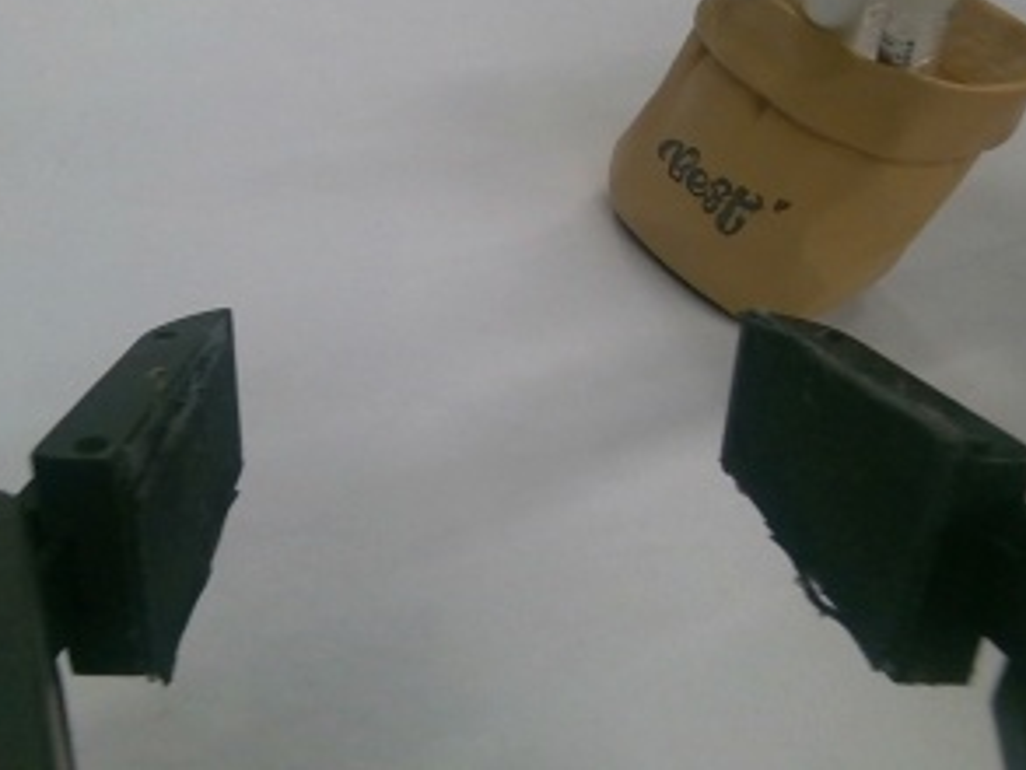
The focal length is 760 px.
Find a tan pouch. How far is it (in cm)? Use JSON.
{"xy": [796, 152], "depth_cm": 17.6}
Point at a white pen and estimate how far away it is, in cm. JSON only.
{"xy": [922, 19], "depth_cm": 14.8}
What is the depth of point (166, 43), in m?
0.272
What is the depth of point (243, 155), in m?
0.235
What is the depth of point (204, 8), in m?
0.293
